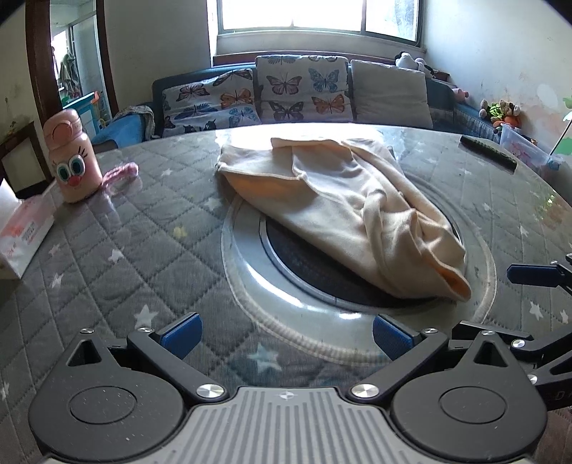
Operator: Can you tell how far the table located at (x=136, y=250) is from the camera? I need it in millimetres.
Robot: 256 millimetres.
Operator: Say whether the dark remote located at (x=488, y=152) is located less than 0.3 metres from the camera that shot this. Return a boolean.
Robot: False
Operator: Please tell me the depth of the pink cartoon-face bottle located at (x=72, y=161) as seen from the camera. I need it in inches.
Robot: 11.7 inches.
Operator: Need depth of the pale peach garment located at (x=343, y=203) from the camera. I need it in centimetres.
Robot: 27.9 centimetres.
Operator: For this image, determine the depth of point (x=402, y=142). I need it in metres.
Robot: 0.474 metres.
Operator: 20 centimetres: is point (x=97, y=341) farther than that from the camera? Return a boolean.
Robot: False
